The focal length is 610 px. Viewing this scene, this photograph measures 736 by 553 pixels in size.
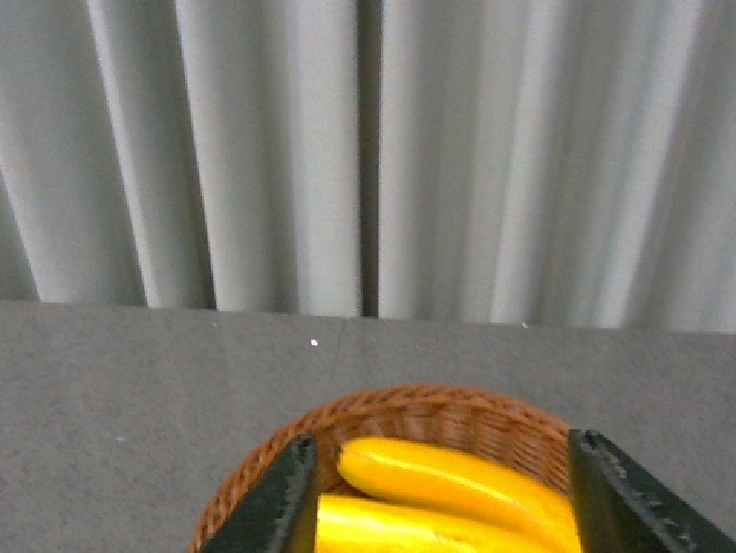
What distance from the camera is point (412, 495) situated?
1.240 ft

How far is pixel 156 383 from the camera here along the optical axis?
54.3 centimetres

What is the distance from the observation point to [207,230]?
0.623 m

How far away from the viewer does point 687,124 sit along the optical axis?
542 mm

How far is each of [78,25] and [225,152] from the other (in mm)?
171

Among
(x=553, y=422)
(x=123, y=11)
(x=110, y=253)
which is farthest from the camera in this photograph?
(x=110, y=253)

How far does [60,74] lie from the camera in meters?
0.573

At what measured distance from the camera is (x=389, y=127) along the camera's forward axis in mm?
565

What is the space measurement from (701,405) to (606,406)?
0.086 metres

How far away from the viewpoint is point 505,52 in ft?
1.770

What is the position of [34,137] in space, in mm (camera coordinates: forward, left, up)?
(584, 316, 132)

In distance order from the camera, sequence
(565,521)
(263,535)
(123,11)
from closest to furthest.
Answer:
(263,535) < (565,521) < (123,11)

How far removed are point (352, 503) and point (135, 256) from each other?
0.459 meters

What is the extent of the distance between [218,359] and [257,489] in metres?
0.514

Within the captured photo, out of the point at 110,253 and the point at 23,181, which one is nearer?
the point at 23,181

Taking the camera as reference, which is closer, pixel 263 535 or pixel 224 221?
pixel 263 535

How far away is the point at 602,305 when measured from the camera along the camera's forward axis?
0.642m

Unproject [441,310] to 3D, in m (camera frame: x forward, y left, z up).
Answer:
(0.683, -0.082, -0.038)

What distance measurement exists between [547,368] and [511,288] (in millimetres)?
99

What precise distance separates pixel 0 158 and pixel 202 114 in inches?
7.92

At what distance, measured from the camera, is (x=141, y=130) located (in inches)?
22.68

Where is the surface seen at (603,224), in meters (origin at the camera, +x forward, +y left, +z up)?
(0.609, -0.236, 0.052)
